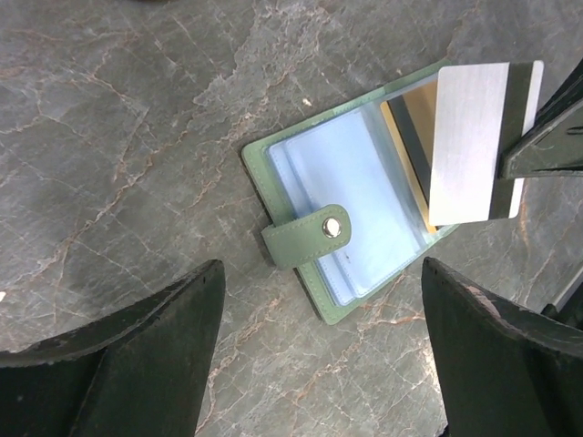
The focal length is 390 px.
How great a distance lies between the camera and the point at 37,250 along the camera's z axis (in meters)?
0.162

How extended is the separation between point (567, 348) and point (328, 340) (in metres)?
0.160

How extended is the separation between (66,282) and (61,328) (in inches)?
0.71

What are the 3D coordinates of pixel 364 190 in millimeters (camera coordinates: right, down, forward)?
(41, -16, 218)

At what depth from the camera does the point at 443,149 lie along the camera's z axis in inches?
7.74

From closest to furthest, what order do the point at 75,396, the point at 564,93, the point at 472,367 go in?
the point at 75,396, the point at 472,367, the point at 564,93

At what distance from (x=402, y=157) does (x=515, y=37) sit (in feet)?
0.562

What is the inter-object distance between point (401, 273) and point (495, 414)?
16.0 cm

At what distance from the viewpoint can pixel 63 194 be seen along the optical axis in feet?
0.545

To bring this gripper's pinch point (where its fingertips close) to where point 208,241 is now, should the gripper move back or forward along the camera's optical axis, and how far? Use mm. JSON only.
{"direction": "forward", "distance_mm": 41}

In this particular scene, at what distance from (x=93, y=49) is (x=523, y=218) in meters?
0.299

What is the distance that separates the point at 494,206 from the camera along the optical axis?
211 mm

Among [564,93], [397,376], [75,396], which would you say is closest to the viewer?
[75,396]

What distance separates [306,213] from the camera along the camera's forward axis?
203mm

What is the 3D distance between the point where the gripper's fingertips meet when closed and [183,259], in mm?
70

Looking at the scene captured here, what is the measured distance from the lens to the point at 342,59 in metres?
0.227

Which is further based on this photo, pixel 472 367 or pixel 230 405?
pixel 230 405

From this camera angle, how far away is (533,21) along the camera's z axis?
12.23 inches

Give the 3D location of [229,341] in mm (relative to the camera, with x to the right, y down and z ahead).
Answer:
(-29, 59, 192)

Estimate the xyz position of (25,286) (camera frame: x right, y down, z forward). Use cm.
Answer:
(-10.1, 2.6, 16.0)

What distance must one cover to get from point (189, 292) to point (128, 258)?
7.5cm

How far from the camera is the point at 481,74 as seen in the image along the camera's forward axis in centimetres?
18.2

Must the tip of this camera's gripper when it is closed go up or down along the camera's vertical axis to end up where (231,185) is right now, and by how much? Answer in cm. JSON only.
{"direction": "up", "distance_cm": 3.5}

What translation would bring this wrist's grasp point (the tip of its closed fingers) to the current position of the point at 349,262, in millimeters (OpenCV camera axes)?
(20, 5, 61)

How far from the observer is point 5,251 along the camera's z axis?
0.517ft

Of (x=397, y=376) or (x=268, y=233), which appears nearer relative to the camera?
(x=268, y=233)
